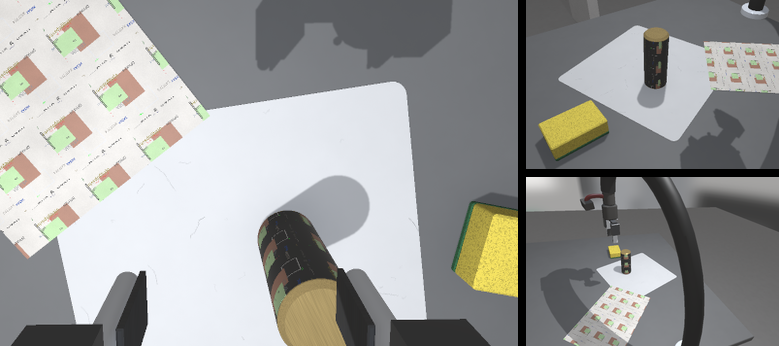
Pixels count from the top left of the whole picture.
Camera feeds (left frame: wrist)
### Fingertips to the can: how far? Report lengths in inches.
5.3 inches

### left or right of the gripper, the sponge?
Right

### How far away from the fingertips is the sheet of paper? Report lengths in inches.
11.8 inches

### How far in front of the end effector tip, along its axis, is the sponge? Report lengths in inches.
8.4 inches

